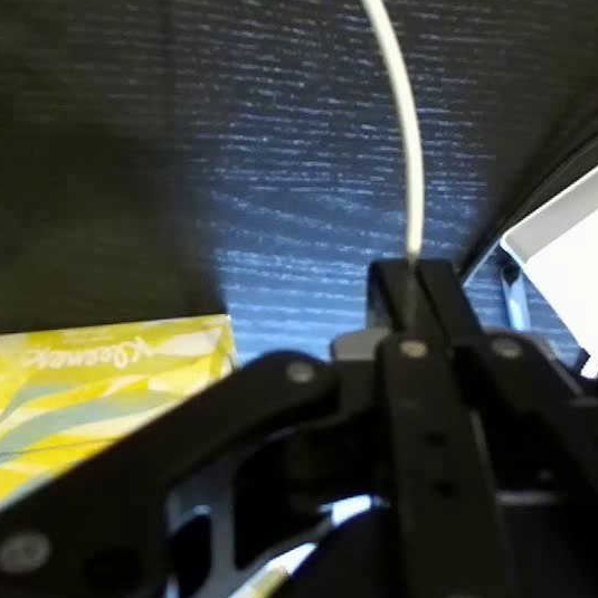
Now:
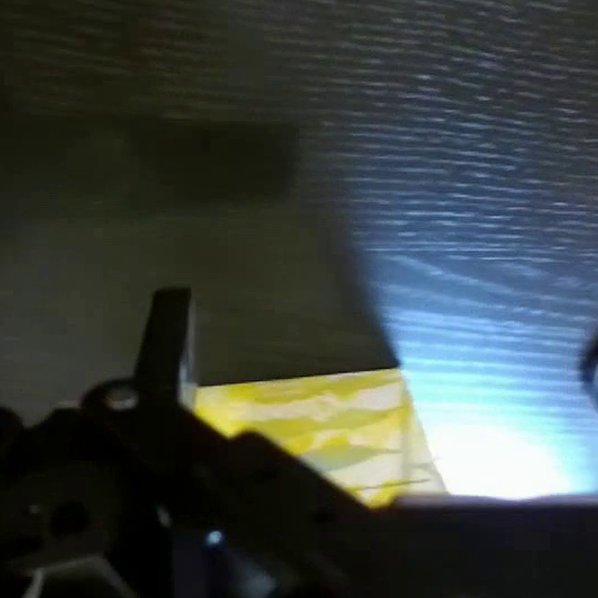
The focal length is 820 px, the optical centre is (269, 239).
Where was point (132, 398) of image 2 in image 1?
on the gripper
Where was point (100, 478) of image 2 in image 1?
on the gripper
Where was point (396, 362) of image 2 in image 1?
[220, 308]
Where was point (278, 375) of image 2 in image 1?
[88, 321]
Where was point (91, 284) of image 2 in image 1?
out of view
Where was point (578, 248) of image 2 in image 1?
[400, 179]
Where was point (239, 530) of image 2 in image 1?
on the gripper
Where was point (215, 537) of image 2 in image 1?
on the gripper
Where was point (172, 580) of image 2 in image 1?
on the gripper
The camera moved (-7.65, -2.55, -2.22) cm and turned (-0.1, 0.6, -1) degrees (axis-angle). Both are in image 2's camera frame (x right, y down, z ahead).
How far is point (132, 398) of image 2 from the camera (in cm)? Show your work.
In image 1: it moves with the camera, so can't triangulate
Depth by eye: about 11.5 cm
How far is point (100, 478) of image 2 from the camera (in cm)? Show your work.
In image 1: it moves with the camera, so can't triangulate
Depth by eye: about 11.2 cm
